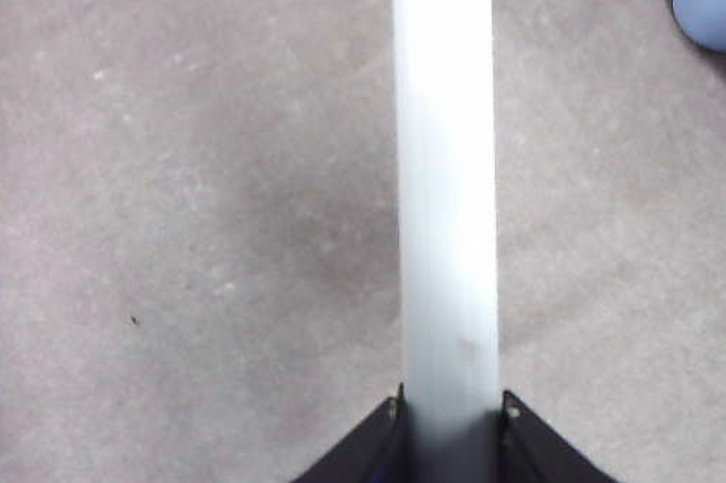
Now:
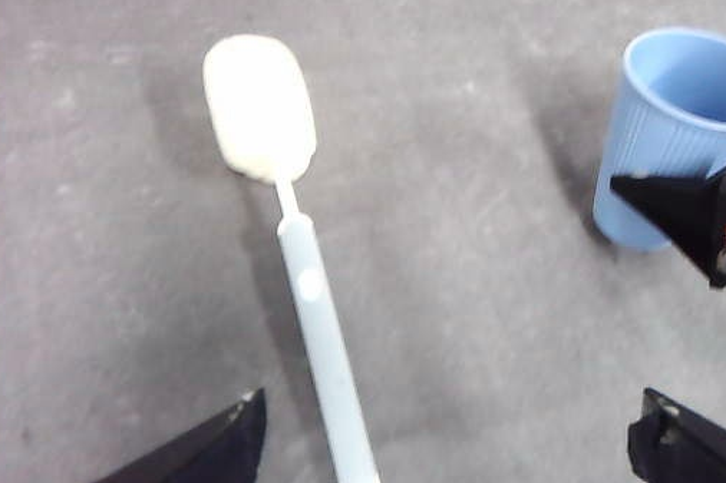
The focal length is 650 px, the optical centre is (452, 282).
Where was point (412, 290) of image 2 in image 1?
hidden
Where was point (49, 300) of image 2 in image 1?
[118, 188]
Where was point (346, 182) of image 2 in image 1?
[379, 1]
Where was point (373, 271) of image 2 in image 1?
hidden
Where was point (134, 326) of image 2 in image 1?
[204, 197]
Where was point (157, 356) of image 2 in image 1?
[234, 222]
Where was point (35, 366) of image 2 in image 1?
[124, 253]
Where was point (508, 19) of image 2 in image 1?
out of view
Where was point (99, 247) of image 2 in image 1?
[149, 126]
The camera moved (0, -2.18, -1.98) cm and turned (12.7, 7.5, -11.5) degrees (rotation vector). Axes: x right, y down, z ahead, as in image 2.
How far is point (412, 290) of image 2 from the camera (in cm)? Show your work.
Same point in image 1: hidden, so can't triangulate
Depth by eye ≈ 38.1 cm
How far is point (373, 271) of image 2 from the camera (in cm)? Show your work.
Same point in image 1: hidden, so can't triangulate
Depth by eye ≈ 38.1 cm
